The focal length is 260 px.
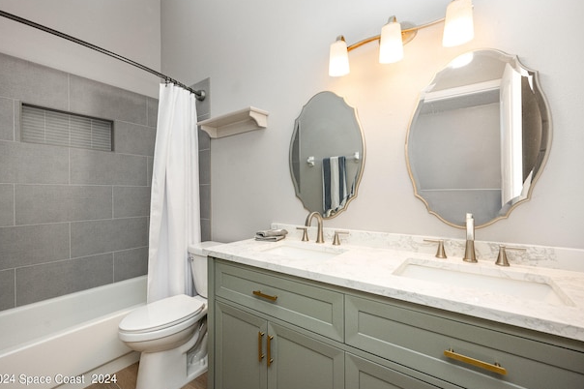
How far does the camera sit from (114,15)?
2307mm

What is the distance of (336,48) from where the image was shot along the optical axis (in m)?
1.37

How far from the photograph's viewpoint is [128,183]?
7.68 feet

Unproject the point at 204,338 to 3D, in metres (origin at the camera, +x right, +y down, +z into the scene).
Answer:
(-0.63, 1.03, 1.85)

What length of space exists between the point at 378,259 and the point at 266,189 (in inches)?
38.5

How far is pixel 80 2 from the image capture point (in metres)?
2.10

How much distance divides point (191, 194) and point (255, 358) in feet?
4.46

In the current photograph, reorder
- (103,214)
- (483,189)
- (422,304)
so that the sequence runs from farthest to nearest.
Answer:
(103,214), (483,189), (422,304)

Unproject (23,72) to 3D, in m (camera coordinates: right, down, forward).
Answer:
(-1.89, -0.86, 1.79)

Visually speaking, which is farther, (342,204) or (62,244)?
(62,244)

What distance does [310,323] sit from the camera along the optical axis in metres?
1.02

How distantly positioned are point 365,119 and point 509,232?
0.85 meters

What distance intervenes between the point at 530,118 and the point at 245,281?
140 cm

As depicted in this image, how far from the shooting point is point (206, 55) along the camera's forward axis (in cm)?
225

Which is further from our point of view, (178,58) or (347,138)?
(178,58)

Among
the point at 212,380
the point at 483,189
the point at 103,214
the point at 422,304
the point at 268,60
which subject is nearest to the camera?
the point at 422,304

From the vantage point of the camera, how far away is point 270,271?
1151mm

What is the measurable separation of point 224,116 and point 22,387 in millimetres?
1898

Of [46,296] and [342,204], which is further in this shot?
[46,296]

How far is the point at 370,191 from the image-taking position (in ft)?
4.70

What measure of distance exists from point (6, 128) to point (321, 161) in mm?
2145

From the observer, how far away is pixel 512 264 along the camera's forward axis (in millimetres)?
1066

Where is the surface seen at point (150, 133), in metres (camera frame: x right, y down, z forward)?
(-1.38, -0.60, 2.48)
